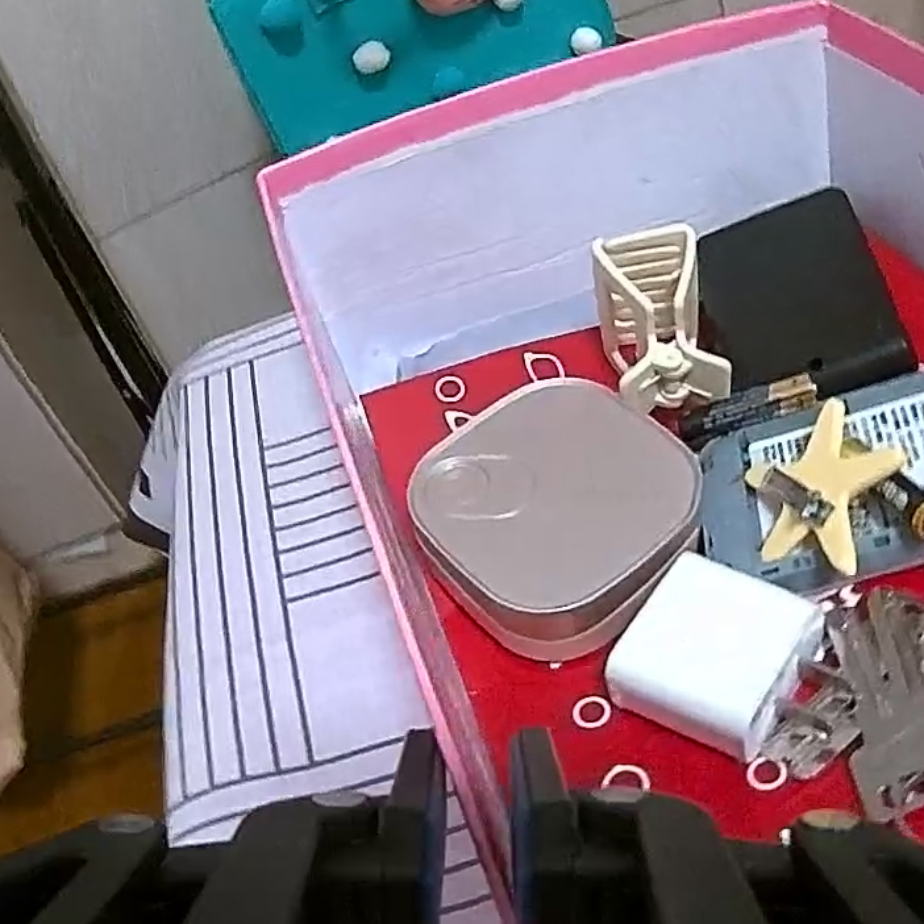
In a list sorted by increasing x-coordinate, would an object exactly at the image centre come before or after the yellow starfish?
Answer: Before
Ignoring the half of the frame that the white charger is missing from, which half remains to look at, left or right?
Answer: Right
